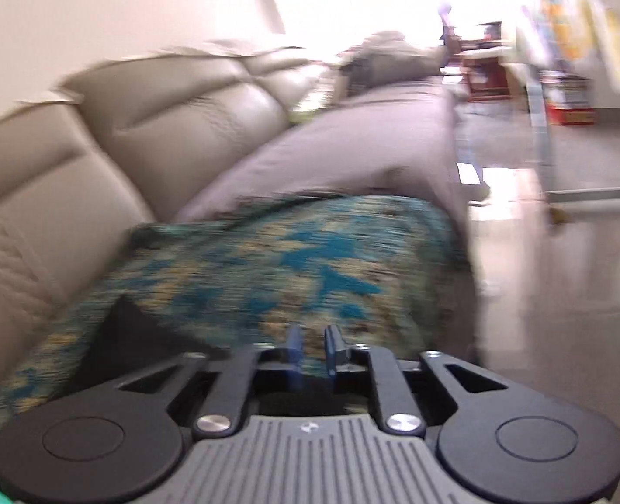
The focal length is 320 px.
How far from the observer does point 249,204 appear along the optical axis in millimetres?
509

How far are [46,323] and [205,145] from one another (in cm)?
60.1

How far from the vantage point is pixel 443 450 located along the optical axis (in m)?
0.046

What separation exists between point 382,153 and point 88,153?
62.4cm

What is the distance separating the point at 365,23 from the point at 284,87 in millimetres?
1892

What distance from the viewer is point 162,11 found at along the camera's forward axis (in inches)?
34.88

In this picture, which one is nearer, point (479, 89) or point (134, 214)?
point (134, 214)

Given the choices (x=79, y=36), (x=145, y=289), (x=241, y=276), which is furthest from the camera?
(x=79, y=36)

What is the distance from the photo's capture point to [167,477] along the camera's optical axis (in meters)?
0.041

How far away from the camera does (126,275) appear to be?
0.422 meters

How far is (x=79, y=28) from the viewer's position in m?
0.614

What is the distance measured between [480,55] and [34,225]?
296.7 centimetres

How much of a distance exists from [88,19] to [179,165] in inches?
24.99

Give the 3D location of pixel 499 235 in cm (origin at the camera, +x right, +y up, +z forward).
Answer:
(66.9, 5.5, 101.5)

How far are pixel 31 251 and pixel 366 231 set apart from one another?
560 mm

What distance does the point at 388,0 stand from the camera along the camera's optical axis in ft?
7.334

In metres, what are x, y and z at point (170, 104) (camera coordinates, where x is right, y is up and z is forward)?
(-0.398, 0.420, 0.804)

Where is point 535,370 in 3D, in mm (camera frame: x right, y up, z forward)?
(511, -272, 578)

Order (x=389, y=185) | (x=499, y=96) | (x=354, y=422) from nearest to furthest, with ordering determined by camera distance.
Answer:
(x=354, y=422) < (x=389, y=185) < (x=499, y=96)

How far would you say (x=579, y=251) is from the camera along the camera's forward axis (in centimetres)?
80.4

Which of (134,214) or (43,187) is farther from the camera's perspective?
(134,214)

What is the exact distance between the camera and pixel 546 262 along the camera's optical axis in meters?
0.830

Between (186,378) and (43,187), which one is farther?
(43,187)
